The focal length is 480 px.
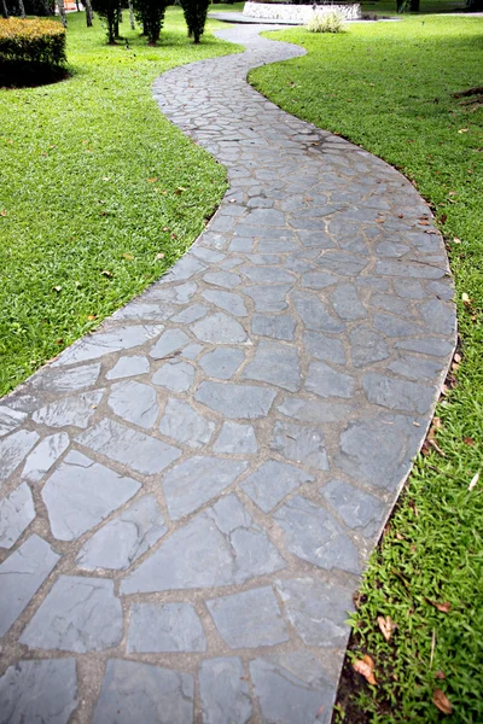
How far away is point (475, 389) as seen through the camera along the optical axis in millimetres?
2930

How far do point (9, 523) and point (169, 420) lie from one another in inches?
36.1

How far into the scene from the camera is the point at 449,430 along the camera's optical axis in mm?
2656

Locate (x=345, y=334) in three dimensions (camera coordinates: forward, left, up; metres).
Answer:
(3.32, -0.72, 0.19)

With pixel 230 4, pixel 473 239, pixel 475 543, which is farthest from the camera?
pixel 230 4

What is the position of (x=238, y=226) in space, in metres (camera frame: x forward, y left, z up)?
(4.68, 0.03, 1.33)

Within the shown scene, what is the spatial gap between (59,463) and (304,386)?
1.44m

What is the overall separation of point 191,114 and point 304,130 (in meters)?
2.10

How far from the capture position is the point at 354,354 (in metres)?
3.15

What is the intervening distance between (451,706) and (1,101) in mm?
10533

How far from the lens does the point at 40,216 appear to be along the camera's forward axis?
4.86 meters

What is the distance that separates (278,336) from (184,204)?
249cm

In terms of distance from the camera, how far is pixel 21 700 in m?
1.66

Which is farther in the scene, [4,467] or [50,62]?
[50,62]

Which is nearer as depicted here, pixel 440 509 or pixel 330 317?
pixel 440 509

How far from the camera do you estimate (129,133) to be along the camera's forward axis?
7.12 meters

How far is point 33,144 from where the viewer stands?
6.72 meters

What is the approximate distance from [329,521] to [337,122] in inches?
283

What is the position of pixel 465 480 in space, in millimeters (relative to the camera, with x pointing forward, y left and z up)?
(2396, -1119, -594)

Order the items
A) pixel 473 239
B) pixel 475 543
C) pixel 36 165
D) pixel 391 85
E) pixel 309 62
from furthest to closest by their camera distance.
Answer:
pixel 309 62, pixel 391 85, pixel 36 165, pixel 473 239, pixel 475 543

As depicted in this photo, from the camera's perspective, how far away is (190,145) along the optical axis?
22.0 feet

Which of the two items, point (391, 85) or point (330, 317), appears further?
point (391, 85)

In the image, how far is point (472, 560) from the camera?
6.77ft
